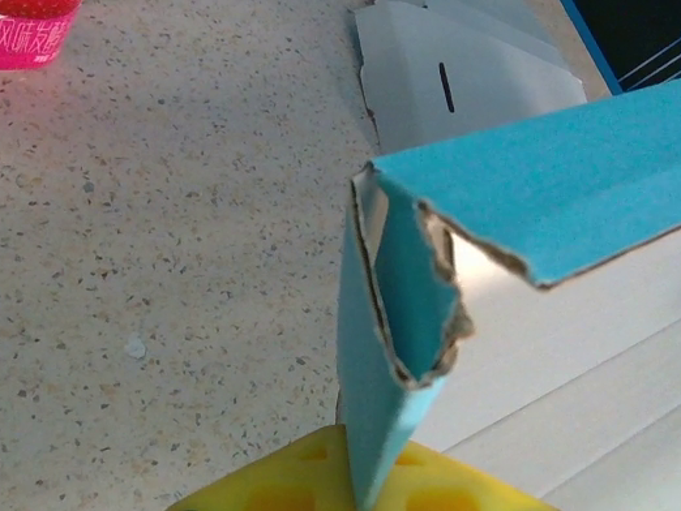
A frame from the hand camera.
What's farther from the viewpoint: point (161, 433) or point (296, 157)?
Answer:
point (296, 157)
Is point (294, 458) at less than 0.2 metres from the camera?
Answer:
Yes
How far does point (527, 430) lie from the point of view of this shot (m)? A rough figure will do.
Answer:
0.16
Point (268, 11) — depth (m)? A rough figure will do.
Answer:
0.33
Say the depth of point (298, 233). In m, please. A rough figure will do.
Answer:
0.27
